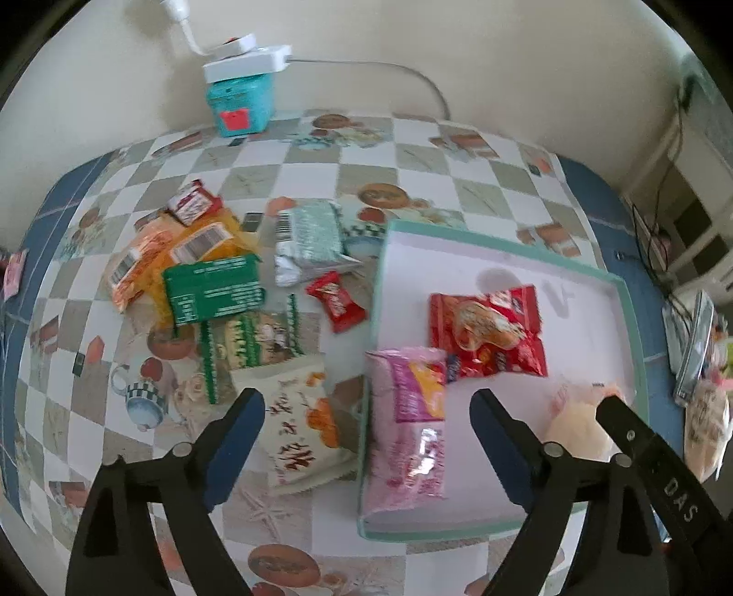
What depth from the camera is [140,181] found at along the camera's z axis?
272 mm

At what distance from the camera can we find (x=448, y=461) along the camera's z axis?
0.175 m

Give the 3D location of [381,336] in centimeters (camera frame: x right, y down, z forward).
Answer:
(1.2, 1.6, 20.7)

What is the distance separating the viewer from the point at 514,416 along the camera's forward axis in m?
0.189

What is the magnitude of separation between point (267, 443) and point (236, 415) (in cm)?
8.7

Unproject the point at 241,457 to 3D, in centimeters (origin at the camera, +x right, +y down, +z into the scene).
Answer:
(-4.2, 4.8, 7.9)

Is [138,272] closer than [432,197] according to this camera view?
Yes

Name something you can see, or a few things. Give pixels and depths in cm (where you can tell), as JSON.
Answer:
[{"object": "white pack", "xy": [303, 431], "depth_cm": 15.8}, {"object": "silver-green pack", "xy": [309, 239], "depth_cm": 20.8}, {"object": "red snack pack", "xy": [488, 335], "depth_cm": 17.6}, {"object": "small red candy", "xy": [337, 300], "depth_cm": 20.3}, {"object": "white power strip", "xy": [246, 64]}, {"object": "orange pack", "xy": [151, 257]}]

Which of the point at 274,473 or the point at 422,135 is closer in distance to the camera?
the point at 274,473

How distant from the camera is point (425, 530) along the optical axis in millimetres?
141

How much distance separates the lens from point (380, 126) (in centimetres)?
32.8

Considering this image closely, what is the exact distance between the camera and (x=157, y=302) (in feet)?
0.577

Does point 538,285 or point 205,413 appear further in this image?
point 538,285

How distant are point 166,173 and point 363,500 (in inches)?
16.91

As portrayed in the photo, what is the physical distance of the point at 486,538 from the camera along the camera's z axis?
149 mm

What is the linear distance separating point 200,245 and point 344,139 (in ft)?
0.770

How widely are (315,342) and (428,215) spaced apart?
0.165m

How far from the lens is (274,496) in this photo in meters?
0.158
